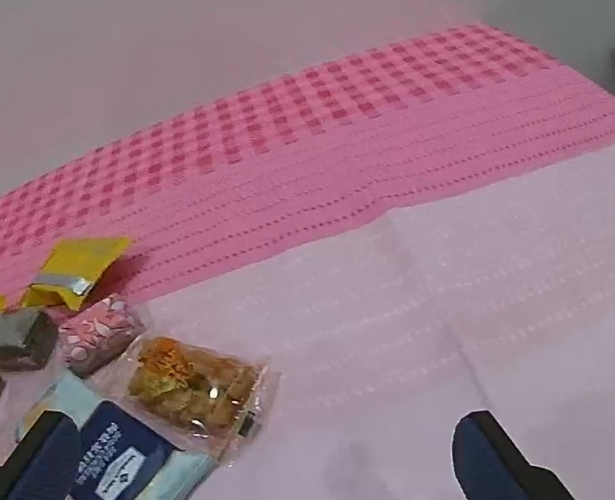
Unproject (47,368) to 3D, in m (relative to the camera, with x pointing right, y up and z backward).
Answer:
(-0.174, -0.078, -0.298)

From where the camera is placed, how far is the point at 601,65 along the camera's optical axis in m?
0.595

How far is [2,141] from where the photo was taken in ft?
1.668

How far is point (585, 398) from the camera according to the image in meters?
0.194

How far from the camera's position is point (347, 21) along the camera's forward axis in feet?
1.703

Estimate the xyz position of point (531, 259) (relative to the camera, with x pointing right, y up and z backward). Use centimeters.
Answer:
(12.6, -0.4, -26.3)

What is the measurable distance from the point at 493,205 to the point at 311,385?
0.162 m

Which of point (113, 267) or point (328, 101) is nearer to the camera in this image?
point (113, 267)

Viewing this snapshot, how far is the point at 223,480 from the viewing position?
0.212m

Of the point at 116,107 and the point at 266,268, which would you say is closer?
the point at 266,268

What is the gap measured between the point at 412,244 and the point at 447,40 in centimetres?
33.7

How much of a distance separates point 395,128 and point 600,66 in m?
0.438

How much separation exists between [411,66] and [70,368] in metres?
0.415

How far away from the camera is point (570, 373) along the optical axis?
20.6 cm

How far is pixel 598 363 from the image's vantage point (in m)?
0.205

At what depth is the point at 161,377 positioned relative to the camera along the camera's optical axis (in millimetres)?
241

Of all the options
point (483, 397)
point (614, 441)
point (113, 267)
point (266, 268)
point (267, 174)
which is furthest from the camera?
point (267, 174)

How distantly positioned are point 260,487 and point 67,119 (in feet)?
1.563

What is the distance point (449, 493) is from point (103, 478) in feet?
0.521

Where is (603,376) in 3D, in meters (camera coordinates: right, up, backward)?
(0.139, -0.056, -0.199)

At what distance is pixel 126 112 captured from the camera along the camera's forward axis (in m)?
0.530

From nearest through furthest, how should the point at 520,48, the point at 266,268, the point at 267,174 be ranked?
the point at 266,268, the point at 267,174, the point at 520,48

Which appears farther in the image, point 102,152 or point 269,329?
point 102,152
